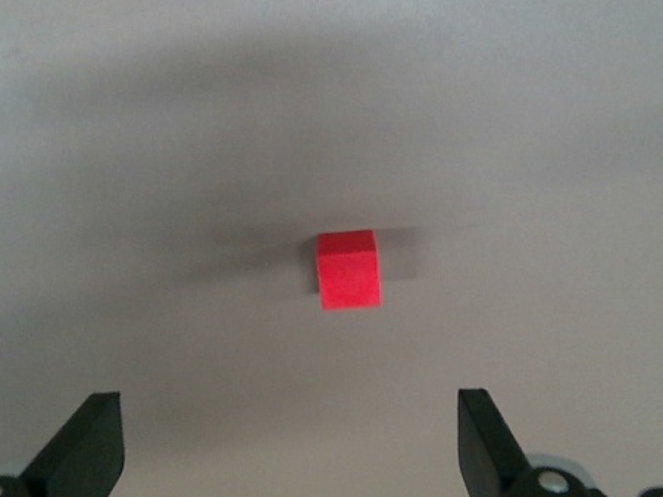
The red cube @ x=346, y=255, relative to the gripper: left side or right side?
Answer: Right.
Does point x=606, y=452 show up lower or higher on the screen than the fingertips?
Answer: Lower.
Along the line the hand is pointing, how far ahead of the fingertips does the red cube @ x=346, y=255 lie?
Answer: 6.5 in.
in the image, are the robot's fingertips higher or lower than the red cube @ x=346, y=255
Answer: Lower.
